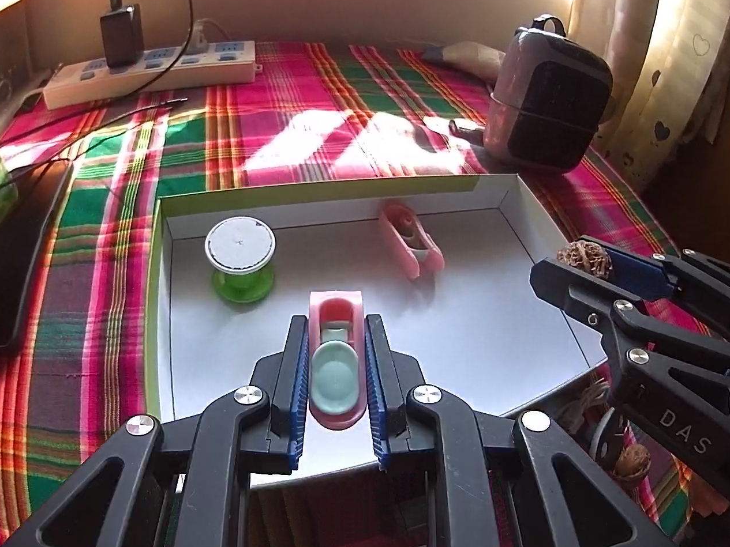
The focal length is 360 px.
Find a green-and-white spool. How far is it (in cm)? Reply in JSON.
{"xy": [240, 242], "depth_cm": 16.4}
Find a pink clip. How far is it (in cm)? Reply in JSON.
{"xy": [416, 253], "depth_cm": 20.1}
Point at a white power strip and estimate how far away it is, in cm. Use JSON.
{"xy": [227, 60], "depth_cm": 32.4}
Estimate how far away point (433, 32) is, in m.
0.49
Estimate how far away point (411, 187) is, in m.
0.22
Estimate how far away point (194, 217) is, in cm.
18.9
